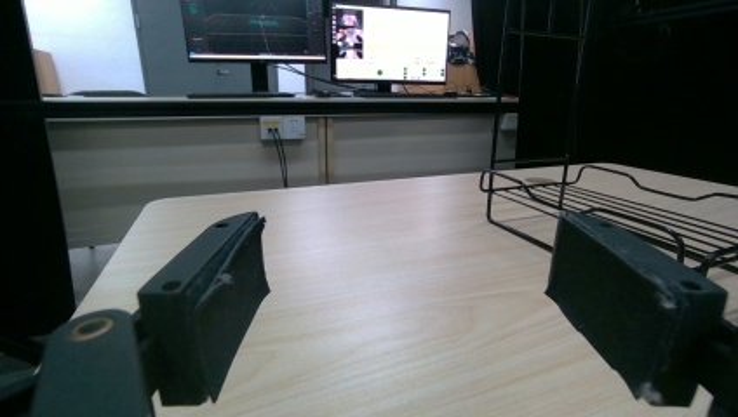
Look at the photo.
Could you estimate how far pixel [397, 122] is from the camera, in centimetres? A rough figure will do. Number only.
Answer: 150
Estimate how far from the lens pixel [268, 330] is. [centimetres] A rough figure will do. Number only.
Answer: 22
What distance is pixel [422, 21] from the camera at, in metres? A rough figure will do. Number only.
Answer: 1.70
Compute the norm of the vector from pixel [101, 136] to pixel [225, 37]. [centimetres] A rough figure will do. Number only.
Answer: 66
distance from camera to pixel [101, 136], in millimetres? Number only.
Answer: 1165
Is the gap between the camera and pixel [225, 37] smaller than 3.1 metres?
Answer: Yes
